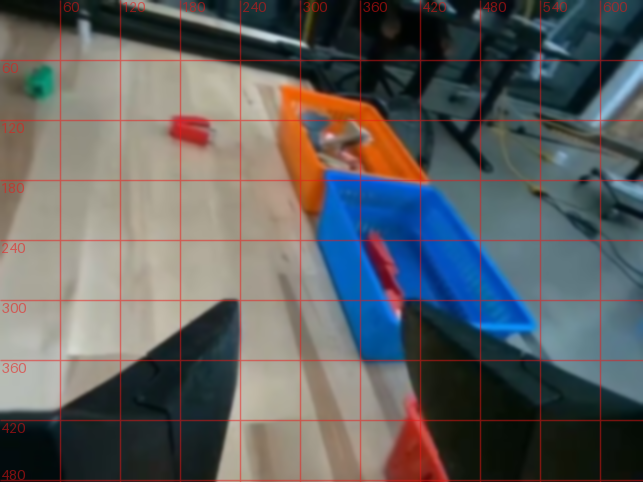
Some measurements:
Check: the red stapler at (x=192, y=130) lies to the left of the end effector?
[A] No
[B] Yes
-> B
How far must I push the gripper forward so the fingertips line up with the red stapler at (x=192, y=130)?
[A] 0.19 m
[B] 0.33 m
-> B
